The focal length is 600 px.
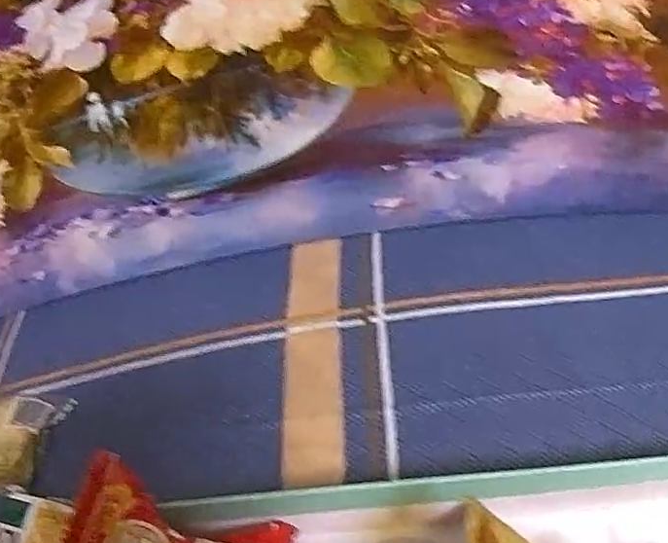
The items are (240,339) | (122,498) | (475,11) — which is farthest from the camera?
(240,339)

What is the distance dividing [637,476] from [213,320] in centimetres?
21.9

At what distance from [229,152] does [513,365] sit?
18.1 centimetres

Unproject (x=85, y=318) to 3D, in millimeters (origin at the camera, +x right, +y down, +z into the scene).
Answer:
(-150, 19, 341)

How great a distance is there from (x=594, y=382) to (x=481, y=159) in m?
0.133

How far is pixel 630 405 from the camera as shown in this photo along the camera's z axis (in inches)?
8.89

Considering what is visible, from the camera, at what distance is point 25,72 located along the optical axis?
0.283m

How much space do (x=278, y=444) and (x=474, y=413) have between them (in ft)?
0.277

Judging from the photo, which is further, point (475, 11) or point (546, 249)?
point (546, 249)

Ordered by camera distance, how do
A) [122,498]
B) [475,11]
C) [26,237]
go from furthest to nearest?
[26,237]
[475,11]
[122,498]

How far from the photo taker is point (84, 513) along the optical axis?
0.189 m

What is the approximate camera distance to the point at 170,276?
0.347m

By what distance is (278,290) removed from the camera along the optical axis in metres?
0.316

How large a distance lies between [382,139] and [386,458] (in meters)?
0.162

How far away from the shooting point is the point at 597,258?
292 millimetres

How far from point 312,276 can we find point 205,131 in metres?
0.097

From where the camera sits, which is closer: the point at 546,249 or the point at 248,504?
the point at 248,504

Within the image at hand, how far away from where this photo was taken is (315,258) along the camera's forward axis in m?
0.329

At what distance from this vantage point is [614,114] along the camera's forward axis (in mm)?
285

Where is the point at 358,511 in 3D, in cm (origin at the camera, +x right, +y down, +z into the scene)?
(0.8, 8.5, 20.0)

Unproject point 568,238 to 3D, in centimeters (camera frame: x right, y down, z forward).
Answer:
(12.3, -2.2, 30.6)

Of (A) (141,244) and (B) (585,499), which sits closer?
(B) (585,499)

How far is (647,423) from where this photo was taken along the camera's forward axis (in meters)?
0.218
